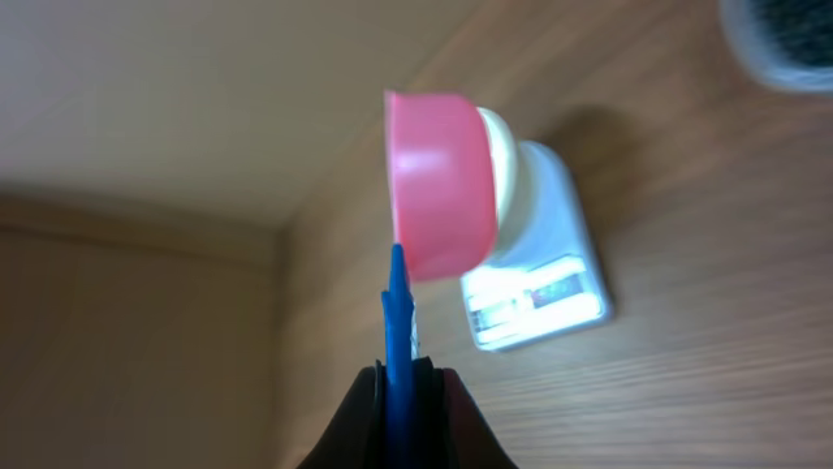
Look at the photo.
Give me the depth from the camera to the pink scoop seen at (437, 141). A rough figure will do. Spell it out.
fourteen centimetres
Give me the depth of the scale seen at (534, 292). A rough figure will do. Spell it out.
forty-two centimetres
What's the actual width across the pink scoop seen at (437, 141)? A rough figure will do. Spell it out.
three centimetres
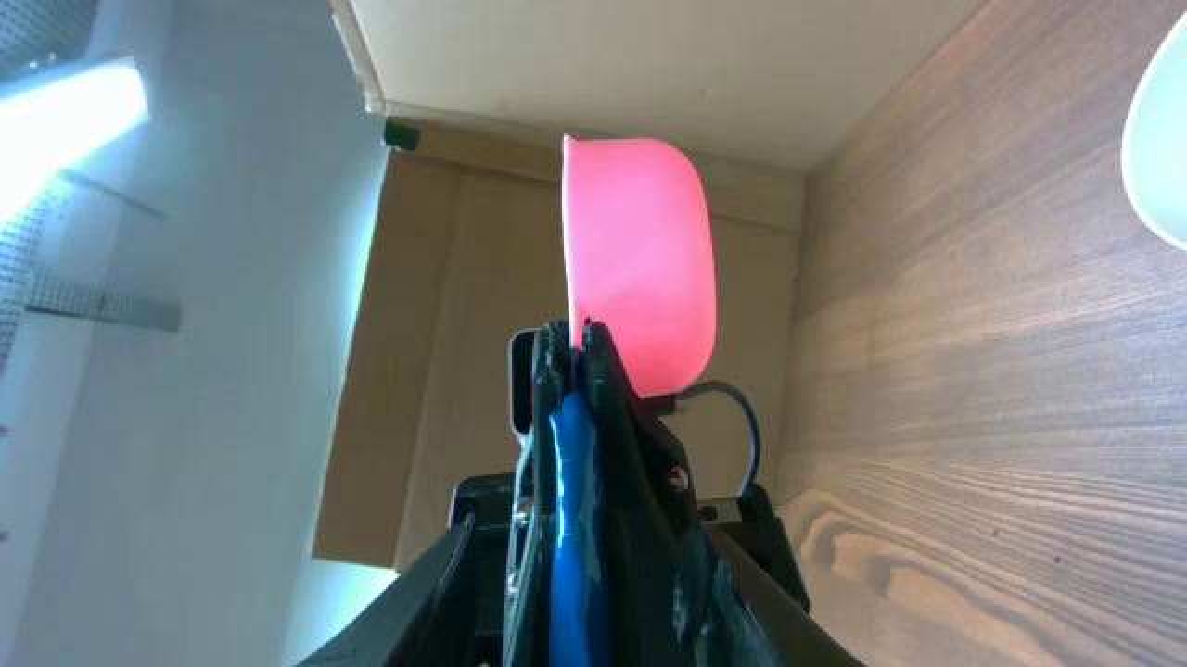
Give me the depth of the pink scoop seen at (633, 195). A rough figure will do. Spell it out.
fourteen centimetres
